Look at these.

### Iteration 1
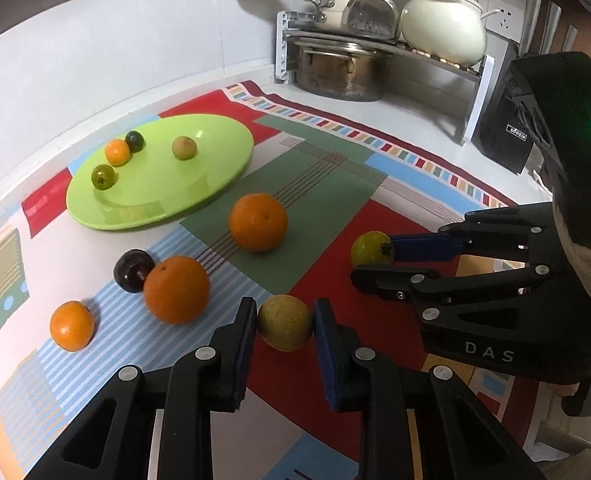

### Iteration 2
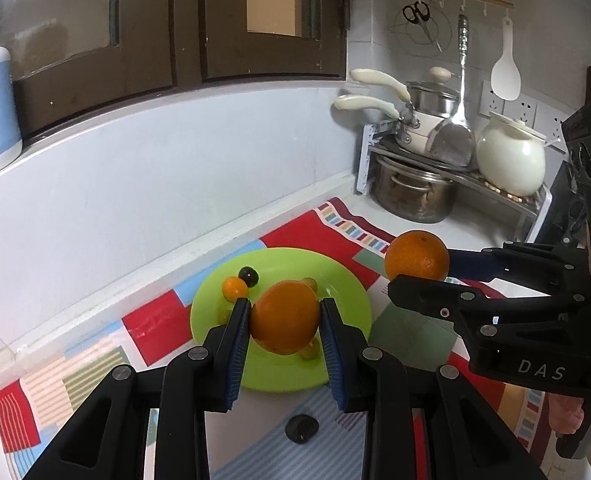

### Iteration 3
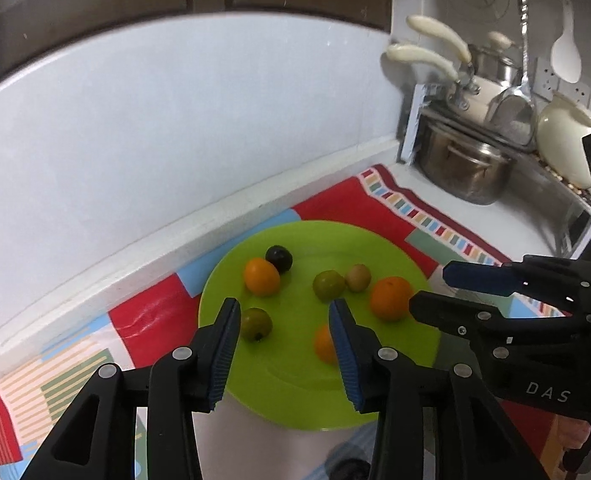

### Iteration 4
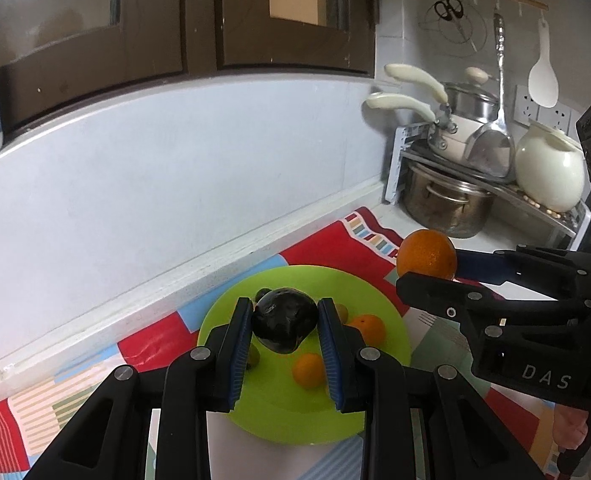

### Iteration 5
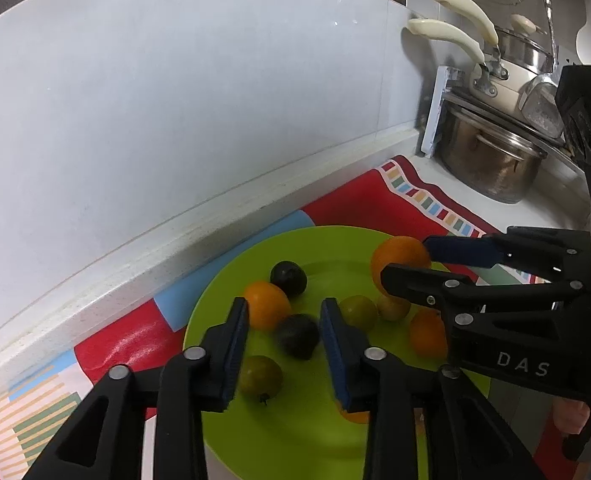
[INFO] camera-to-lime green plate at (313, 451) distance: 11.5 cm
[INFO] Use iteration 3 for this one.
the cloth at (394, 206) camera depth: 36.3 cm
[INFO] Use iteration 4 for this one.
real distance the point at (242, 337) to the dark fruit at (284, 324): 1.9 cm
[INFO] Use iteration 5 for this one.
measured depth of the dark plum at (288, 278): 18.5 cm
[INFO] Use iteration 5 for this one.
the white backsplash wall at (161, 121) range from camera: 13.4 cm
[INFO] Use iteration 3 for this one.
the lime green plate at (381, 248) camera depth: 27.7 cm
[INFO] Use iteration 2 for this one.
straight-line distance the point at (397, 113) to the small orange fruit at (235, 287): 41.8 cm
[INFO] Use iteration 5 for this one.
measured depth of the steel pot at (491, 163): 29.3 cm
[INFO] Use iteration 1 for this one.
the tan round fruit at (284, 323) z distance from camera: 11.0 cm
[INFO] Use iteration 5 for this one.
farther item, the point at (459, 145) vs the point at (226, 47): the point at (459, 145)
